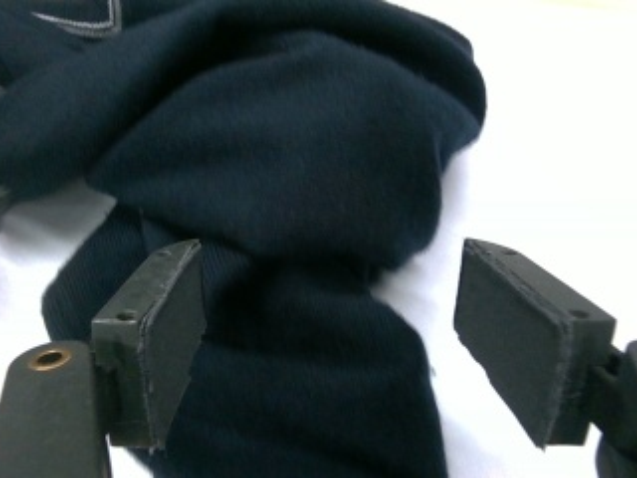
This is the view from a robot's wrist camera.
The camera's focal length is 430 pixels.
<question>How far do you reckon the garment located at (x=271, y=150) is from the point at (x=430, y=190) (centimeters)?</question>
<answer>5.8cm</answer>
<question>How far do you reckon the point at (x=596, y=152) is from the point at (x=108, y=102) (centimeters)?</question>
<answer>21.0cm</answer>
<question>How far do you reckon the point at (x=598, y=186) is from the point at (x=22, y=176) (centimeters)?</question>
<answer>23.5cm</answer>
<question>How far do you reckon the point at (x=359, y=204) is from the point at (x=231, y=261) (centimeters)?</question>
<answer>4.5cm</answer>
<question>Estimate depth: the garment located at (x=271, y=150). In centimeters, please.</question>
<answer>14.7cm</answer>
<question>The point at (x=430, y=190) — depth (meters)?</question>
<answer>0.156m</answer>
